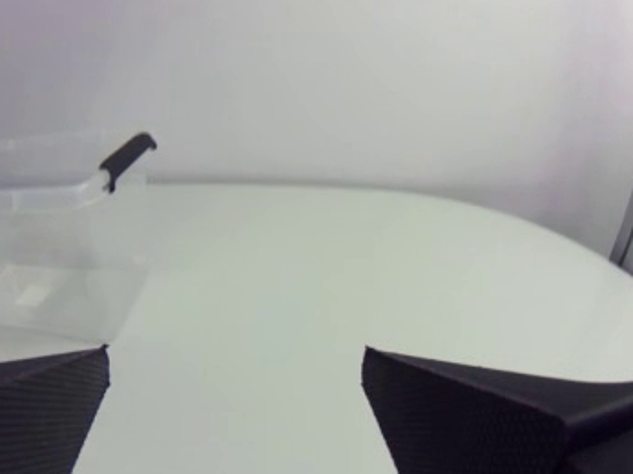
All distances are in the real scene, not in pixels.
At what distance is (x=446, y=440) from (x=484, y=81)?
0.730 metres

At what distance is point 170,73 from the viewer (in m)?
0.653

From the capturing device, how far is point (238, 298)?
18.03 inches

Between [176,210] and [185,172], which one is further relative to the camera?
[185,172]

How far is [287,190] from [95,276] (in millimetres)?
445

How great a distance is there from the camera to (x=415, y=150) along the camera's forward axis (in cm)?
73.1

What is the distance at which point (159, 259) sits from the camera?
0.514m

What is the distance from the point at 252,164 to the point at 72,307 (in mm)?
458

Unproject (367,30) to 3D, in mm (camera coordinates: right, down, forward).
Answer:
(96, -340, 626)

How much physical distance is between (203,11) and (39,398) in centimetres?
69.0

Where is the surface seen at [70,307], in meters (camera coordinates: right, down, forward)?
(-0.239, 0.069, 0.351)

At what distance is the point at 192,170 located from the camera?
745mm

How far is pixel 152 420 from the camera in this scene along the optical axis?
0.301 metres

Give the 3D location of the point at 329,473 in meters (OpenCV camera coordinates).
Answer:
(0.016, 0.176, 0.277)

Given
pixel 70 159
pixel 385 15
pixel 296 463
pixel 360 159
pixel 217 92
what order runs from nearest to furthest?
1. pixel 296 463
2. pixel 70 159
3. pixel 385 15
4. pixel 217 92
5. pixel 360 159

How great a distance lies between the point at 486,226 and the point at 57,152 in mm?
639

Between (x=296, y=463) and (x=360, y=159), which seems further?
(x=360, y=159)

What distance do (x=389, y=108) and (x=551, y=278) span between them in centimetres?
38.5

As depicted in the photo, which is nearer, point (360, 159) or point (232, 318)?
point (232, 318)

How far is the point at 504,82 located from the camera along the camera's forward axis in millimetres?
665

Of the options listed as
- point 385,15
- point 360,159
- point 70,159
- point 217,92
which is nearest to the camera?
point 70,159

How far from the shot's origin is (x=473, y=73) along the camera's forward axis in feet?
2.164

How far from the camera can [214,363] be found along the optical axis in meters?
0.367
